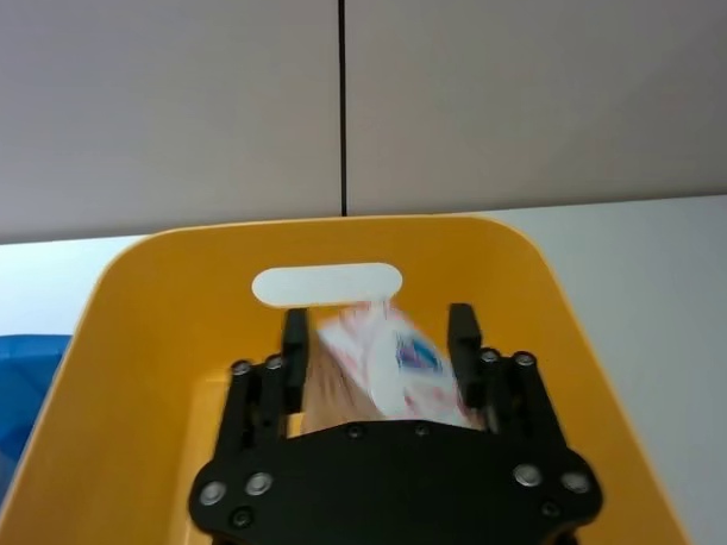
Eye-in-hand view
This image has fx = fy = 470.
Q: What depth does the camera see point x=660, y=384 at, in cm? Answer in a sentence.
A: Point x=660, y=384 lies at roughly 29.1 cm from the camera.
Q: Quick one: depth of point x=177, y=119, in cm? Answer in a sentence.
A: Point x=177, y=119 lies at roughly 31.8 cm from the camera.
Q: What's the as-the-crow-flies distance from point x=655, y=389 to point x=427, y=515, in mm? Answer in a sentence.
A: The 3D distance between point x=655, y=389 and point x=427, y=515 comes to 257 mm.
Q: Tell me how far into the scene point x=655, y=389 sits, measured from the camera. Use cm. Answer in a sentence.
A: From the lens, point x=655, y=389 is about 28.9 cm away.
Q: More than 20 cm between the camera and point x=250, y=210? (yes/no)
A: yes
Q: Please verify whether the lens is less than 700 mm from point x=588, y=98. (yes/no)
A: yes
